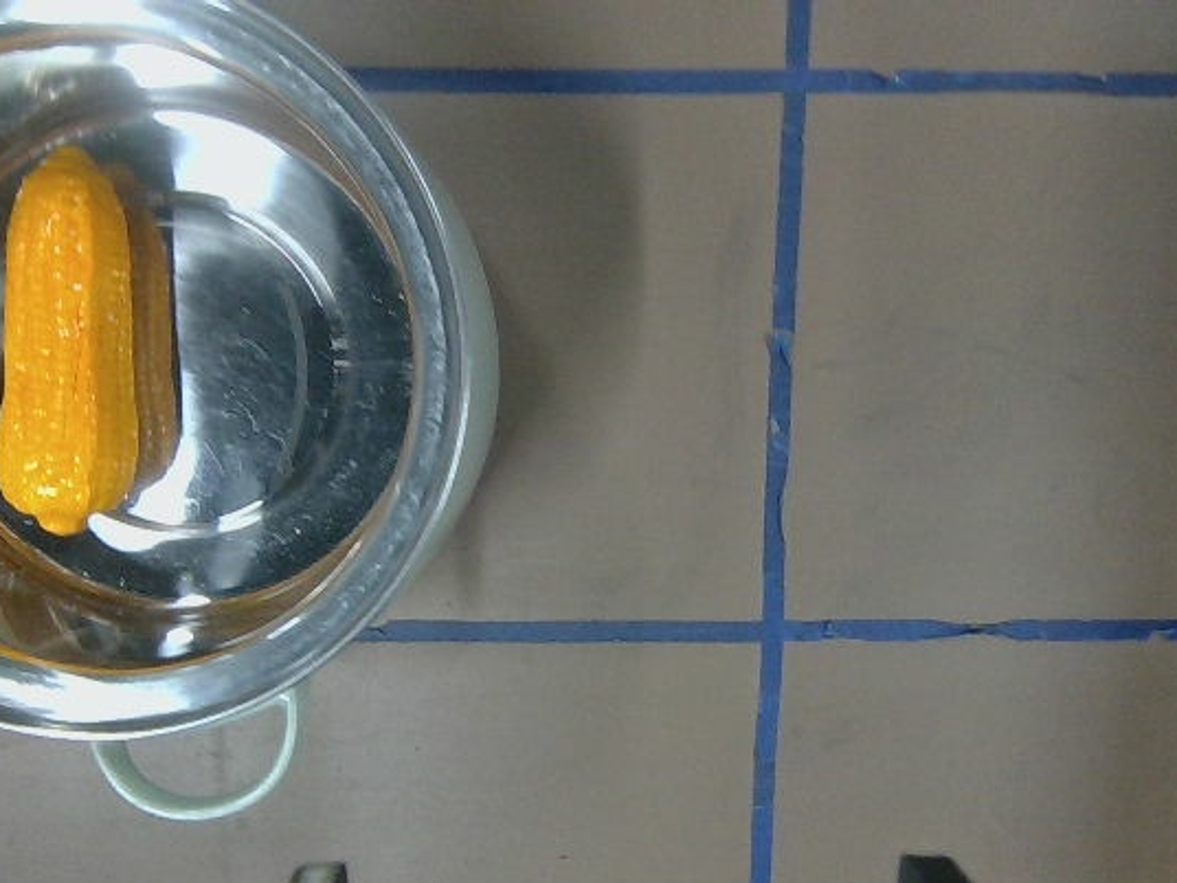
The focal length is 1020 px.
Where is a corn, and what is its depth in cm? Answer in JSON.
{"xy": [66, 427], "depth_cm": 35.9}
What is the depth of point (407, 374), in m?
0.397
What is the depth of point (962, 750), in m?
0.468
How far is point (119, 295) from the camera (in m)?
0.369
